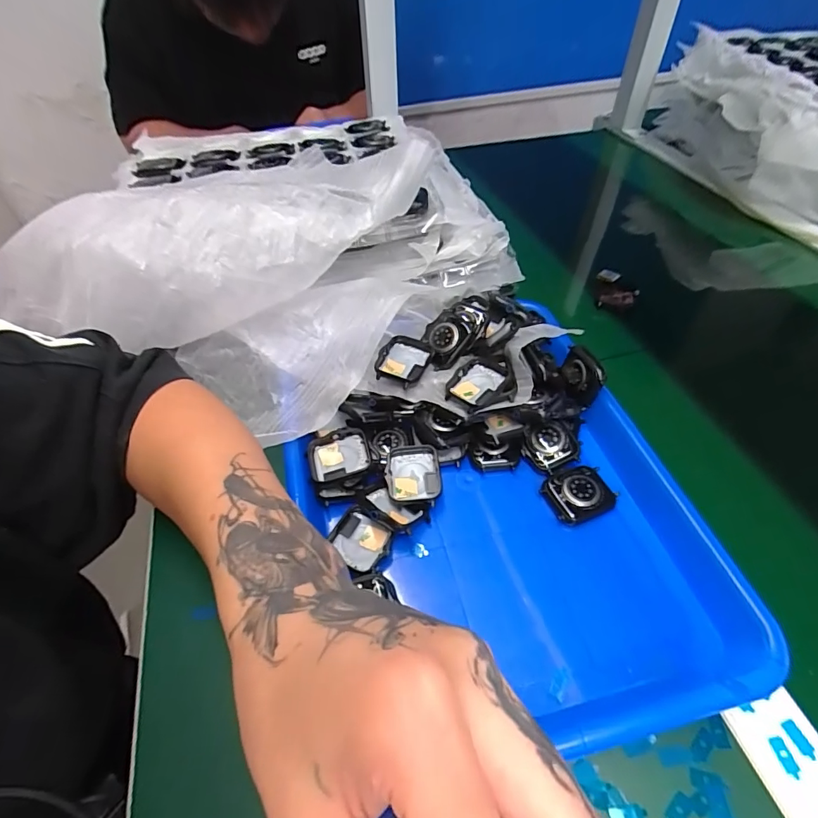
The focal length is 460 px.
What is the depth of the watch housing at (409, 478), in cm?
32.4
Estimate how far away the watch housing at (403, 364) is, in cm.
35.7
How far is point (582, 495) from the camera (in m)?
0.31
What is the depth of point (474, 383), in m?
0.34
